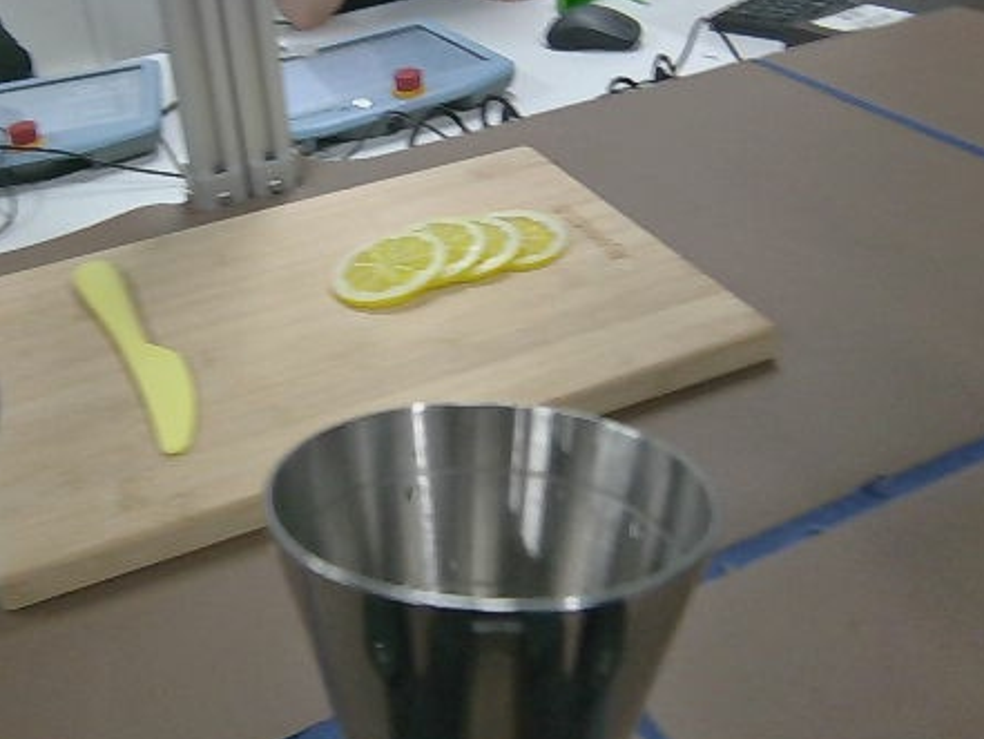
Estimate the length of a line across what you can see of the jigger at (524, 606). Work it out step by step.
Real span ~ 4.1 cm
Endpoints: (300, 606), (683, 606)
Apparent span = 683 - 300 = 383 px
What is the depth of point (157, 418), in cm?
41.1
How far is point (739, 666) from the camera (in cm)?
32.4
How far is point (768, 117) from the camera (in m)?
0.635
